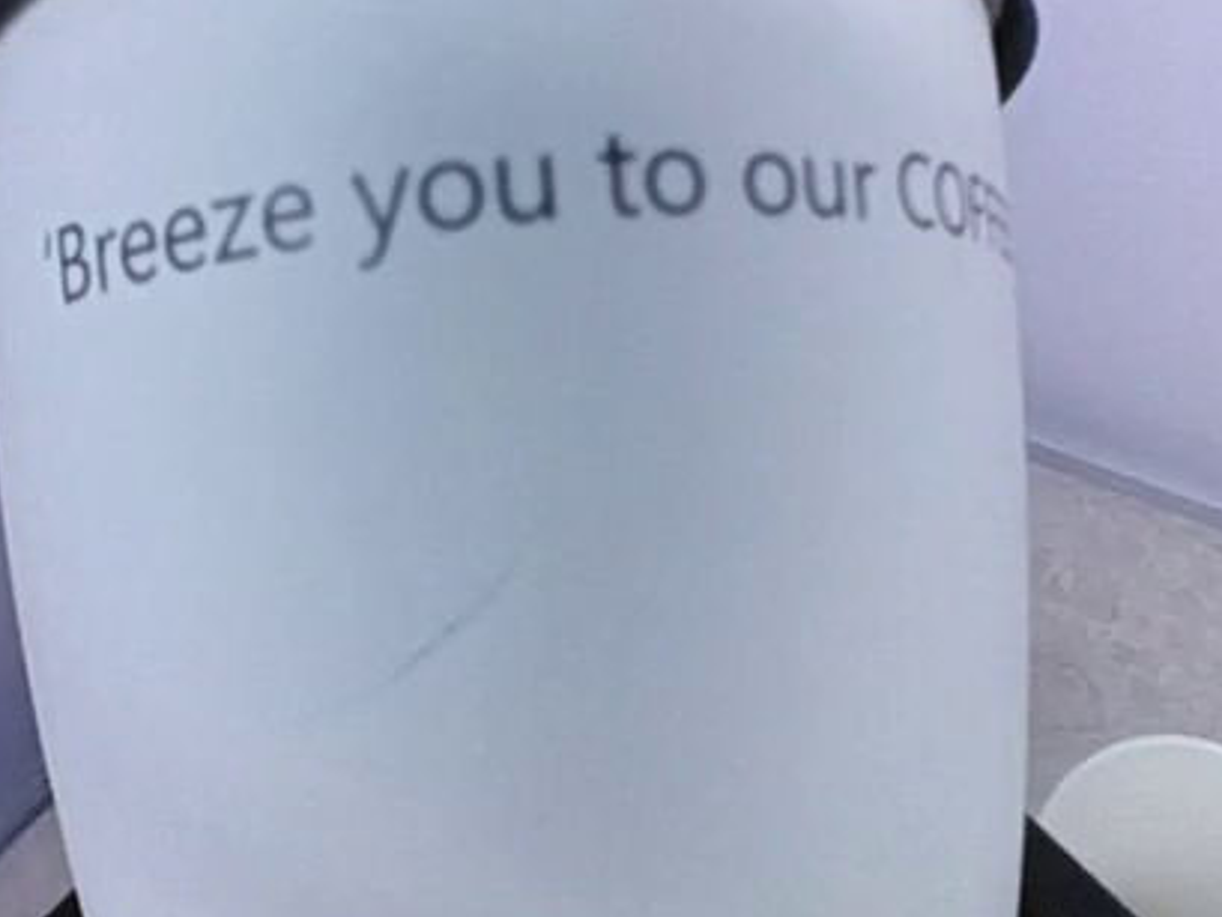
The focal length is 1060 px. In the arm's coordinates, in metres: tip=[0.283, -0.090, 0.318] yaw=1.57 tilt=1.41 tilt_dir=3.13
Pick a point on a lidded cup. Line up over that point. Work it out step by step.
Lidded cup: at (503, 545)
Spot straight below the gripper: (577, 828)
Error right in the picture ≈ -0.007 m
Error up in the picture ≈ -0.014 m (measured in the arm's xy plane; from this camera angle, the point appears above the landing spot)
Picture right, in the arm's axes = (cos(yaw), sin(yaw)) = (cos(1.57), sin(1.57)) = (0.001, 1.000)
Picture up, in the arm's axes = (-sin(yaw), cos(yaw)) = (-1.000, 0.001)
Move = error right × picture right + error up × picture up = -0.007 × (0.001, 1.000) + (-0.014) × (-1.000, 0.001) = (0.014, -0.007) m
Target = tip + move = (0.283, -0.090) + (0.014, -0.007) = (0.297, -0.097) m
Length of the move = √(0.014² + (-0.007)²) = 0.016 m
Lined up to begin with (within 0.02 m)? 0.016 < 0.02, so yes
